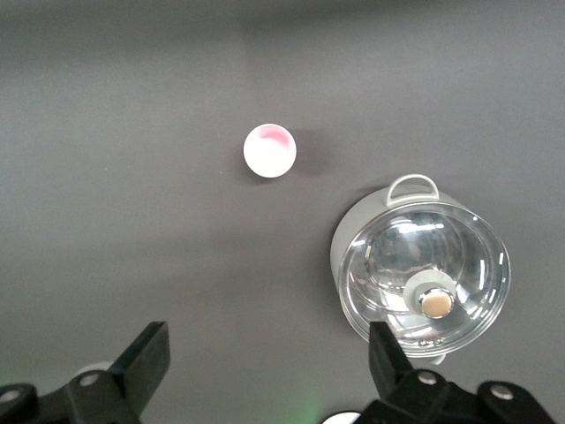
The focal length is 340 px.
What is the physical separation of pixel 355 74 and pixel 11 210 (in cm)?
66.3

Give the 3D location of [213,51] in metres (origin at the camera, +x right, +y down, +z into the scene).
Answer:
(-0.115, -0.259, 0.545)

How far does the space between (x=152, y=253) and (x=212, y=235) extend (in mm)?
122

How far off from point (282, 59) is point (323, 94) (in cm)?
8.4

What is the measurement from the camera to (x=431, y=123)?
0.553 m

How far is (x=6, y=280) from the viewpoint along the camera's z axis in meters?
0.668

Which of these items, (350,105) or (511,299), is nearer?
(350,105)

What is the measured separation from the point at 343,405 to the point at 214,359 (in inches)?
11.11

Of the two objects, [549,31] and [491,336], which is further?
[491,336]

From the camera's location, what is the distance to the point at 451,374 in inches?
26.35

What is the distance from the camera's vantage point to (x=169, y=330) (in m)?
0.677

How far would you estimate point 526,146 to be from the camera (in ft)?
1.816

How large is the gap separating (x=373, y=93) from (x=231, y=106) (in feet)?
0.762

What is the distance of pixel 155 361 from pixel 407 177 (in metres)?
0.406

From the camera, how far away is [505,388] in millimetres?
97

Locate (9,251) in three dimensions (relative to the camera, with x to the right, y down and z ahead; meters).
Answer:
(-0.531, 0.073, 0.652)

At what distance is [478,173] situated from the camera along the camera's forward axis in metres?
0.569

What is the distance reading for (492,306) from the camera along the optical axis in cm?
50.0

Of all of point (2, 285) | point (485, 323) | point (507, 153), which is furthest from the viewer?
point (2, 285)

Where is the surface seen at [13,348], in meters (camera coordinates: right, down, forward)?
(-0.565, 0.281, 0.706)

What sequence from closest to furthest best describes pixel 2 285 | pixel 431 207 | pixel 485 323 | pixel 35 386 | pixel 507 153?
1. pixel 431 207
2. pixel 485 323
3. pixel 507 153
4. pixel 2 285
5. pixel 35 386

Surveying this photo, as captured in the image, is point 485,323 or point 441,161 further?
point 441,161

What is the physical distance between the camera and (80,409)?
92 millimetres
